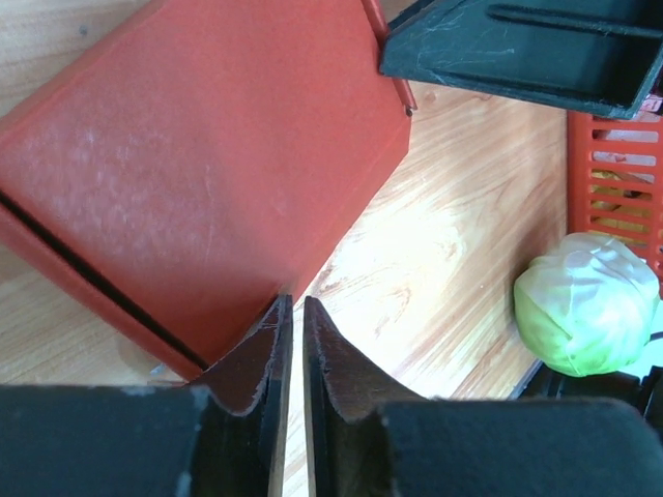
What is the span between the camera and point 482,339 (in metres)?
0.325

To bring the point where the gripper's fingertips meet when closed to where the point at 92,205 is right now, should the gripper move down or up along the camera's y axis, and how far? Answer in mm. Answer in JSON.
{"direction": "up", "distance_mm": 28}

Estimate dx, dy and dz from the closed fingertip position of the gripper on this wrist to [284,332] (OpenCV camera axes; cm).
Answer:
(0.0, 0.3, -3.3)

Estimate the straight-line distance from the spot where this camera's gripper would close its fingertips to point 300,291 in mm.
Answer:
5

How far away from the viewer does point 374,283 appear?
0.720ft

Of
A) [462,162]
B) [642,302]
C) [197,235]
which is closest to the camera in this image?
[197,235]

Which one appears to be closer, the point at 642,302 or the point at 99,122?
the point at 99,122

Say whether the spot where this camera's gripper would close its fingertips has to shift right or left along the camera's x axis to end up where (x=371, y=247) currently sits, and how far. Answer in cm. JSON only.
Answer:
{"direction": "right", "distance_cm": 3.0}

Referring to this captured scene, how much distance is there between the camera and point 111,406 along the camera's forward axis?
31mm

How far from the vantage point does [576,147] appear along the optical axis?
1.222ft

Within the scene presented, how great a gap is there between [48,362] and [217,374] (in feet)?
0.218

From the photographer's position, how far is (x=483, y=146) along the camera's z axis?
277 millimetres

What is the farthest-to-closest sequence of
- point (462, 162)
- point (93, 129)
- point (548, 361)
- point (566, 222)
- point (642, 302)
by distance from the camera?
point (566, 222) > point (548, 361) > point (642, 302) > point (462, 162) > point (93, 129)

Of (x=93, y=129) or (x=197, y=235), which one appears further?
(x=197, y=235)

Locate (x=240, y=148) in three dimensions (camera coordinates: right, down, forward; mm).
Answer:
(-25, -27, 121)

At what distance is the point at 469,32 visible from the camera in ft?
0.485

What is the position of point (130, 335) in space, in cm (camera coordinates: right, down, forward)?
(-5.0, 2.2, 10.6)

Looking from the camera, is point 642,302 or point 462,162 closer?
point 462,162

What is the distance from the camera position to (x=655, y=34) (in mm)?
135

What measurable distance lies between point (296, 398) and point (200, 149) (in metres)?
0.122

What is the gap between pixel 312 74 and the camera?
135 millimetres

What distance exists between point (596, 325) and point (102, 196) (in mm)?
304

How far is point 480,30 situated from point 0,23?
0.442 ft

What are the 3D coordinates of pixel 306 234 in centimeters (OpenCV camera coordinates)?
(-0.8, -0.5, 14.5)

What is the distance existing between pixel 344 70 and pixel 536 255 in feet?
0.936

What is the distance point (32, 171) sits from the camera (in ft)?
0.278
